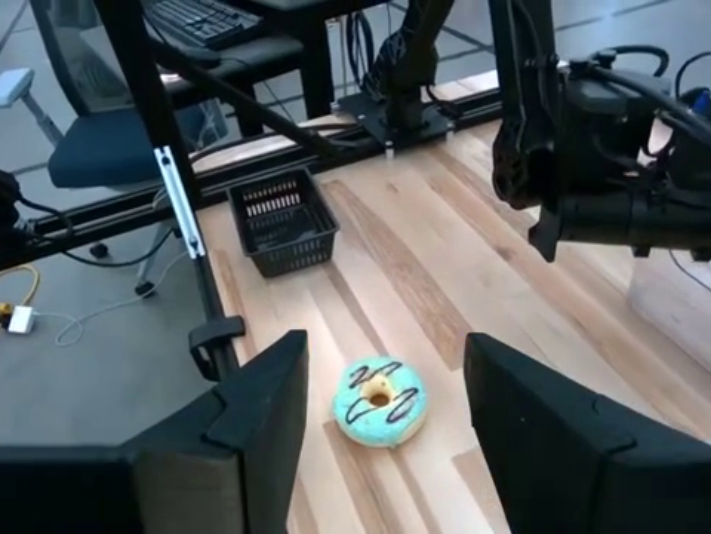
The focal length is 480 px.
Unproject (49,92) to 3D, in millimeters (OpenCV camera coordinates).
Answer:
(-1955, -1111, 3002)

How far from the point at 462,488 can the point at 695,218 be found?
0.871 ft

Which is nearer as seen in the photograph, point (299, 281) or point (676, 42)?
point (299, 281)

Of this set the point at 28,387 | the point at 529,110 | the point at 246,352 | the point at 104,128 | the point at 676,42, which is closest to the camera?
the point at 529,110

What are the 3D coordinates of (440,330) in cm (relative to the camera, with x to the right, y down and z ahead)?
(8.8, 6.5, 49.9)

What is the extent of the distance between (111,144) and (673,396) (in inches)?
70.52

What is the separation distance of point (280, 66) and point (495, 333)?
33.03 inches

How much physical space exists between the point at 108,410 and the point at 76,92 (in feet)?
4.045

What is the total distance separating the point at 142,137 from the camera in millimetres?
1701

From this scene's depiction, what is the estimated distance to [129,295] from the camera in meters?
1.949

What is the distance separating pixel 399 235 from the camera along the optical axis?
62.2cm

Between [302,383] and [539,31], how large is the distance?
412 millimetres

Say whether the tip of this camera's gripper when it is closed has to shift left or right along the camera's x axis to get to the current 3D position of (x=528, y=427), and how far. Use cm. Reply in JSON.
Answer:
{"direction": "right", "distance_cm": 2.0}

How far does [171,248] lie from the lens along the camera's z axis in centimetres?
215.3

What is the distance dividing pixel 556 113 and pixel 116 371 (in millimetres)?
1698

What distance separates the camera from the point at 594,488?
6.1 cm

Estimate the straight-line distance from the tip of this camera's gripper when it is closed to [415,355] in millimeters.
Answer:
379

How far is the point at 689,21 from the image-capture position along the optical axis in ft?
11.770

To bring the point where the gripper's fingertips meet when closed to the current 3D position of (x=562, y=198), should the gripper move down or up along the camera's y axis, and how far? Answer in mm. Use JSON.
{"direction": "up", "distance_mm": 74}

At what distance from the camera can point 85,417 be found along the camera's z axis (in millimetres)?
1539

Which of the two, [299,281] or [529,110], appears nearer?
[529,110]

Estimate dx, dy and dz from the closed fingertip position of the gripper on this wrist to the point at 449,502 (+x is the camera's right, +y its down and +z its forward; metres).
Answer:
(0.065, 0.163, 0.262)

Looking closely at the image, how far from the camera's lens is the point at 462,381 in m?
0.451

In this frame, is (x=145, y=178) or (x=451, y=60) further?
(x=451, y=60)

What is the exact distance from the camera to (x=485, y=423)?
0.094 metres

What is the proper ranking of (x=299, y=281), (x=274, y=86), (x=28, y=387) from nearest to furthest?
(x=299, y=281) < (x=274, y=86) < (x=28, y=387)

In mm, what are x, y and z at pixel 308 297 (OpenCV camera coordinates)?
(-54, 35, 554)
